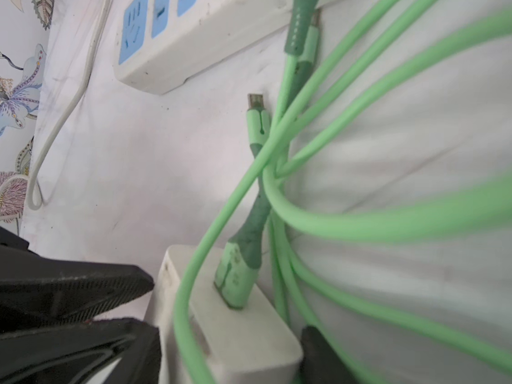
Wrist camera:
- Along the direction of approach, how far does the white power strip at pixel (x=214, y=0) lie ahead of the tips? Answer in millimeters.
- 67mm
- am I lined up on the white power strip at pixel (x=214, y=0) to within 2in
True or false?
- false
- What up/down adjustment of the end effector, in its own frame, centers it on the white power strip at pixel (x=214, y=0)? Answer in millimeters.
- 92mm up
